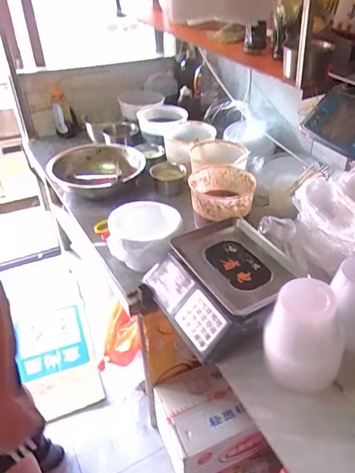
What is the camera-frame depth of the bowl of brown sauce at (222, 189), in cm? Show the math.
Opposite edges: (188, 185), (256, 185)
Actual size across the view ≈ 21.6 cm
Apparent size = 256 − 188 = 68 px
Focal length ≈ 400 px
Depth = focal length × actual size ÷ apparent size = 400 × 21.6 ÷ 68 = 127.1 cm
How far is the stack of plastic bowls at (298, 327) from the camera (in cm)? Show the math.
Opposite edges: (303, 278), (303, 393)
Actual size across the view ≈ 23.5 cm
Apparent size = 393 − 278 = 115 px
Depth = focal length × actual size ÷ apparent size = 400 × 23.5 ÷ 115 = 81.7 cm
